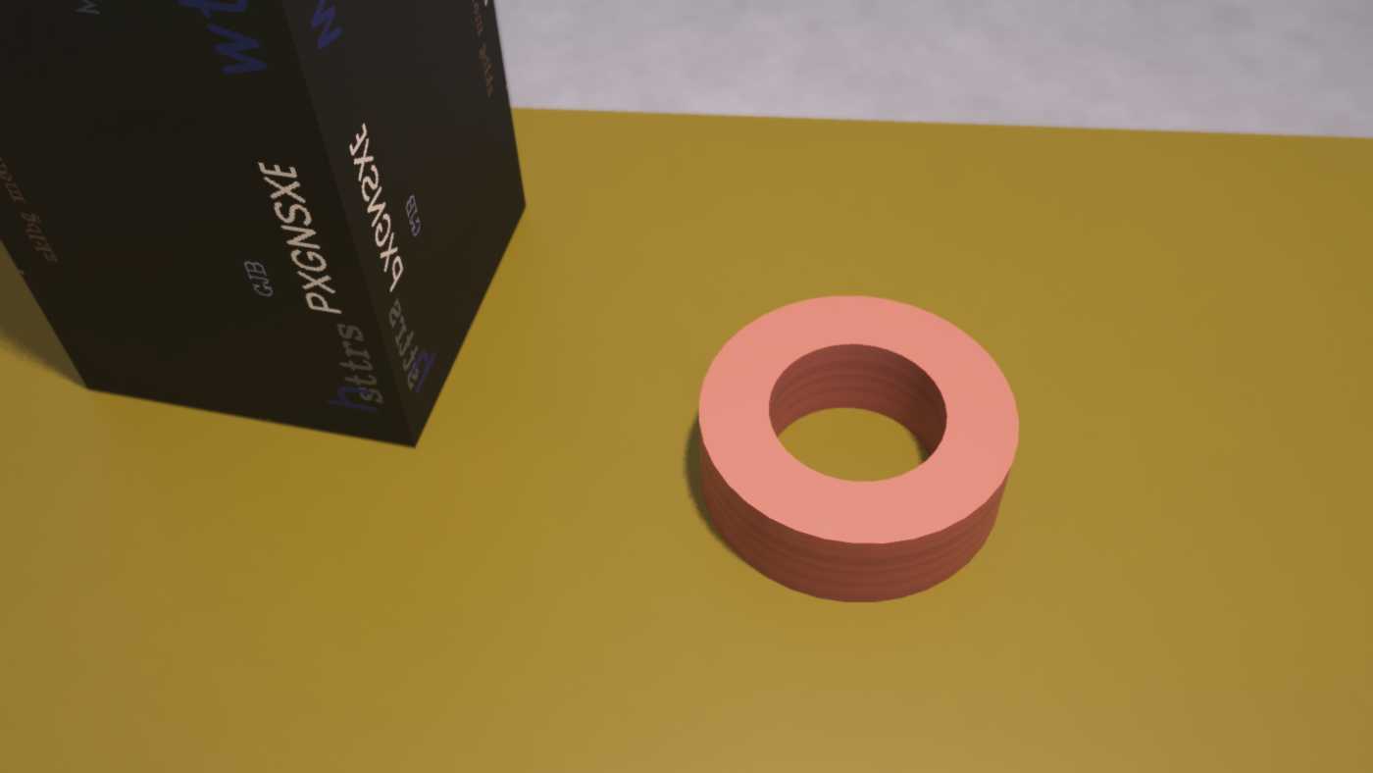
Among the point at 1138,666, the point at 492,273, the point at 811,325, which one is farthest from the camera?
the point at 492,273

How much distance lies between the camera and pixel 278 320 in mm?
231

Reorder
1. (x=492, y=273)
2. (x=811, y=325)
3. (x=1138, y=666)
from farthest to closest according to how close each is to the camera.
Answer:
(x=492, y=273) → (x=811, y=325) → (x=1138, y=666)

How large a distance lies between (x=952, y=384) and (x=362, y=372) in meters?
0.108

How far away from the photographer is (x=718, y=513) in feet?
0.769

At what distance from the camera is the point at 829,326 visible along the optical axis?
246mm

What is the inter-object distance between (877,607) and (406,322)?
10.0cm

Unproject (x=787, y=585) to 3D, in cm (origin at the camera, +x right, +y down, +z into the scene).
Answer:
(1.8, 3.5, 23.0)

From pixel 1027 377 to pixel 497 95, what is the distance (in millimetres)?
123

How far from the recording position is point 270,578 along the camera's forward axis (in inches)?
9.23

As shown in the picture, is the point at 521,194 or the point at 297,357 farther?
the point at 521,194

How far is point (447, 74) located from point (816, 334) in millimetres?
84

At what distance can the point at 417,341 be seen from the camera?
0.802ft

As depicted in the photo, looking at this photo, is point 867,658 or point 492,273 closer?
point 867,658

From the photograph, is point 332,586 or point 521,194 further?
point 521,194

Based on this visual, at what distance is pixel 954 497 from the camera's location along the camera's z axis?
219mm

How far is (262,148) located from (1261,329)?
19.9cm

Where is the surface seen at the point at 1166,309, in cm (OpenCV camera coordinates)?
(10.1, -1.6, 27.2)

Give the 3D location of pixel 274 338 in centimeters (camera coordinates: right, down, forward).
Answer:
(-7.5, -0.9, 23.6)

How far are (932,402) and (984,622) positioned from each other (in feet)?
0.136

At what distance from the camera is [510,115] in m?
0.276

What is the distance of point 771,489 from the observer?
22.1cm

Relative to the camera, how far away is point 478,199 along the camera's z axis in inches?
10.41
